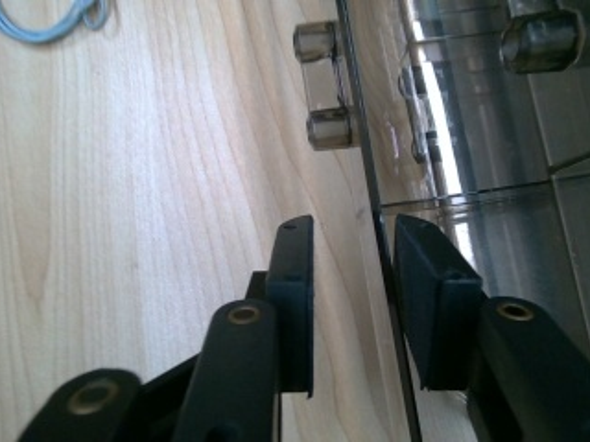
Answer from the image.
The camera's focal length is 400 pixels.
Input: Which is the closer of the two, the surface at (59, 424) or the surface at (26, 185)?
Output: the surface at (59, 424)
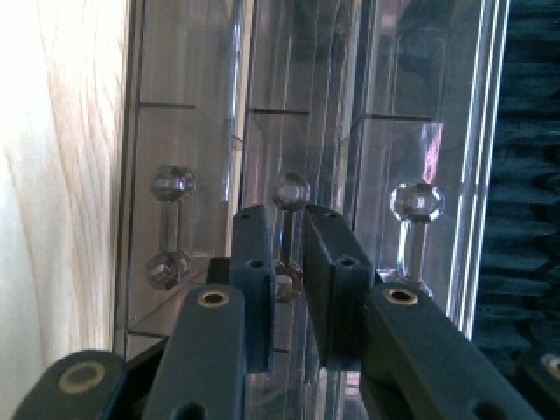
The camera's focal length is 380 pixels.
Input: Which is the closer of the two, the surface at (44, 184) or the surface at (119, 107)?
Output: the surface at (44, 184)
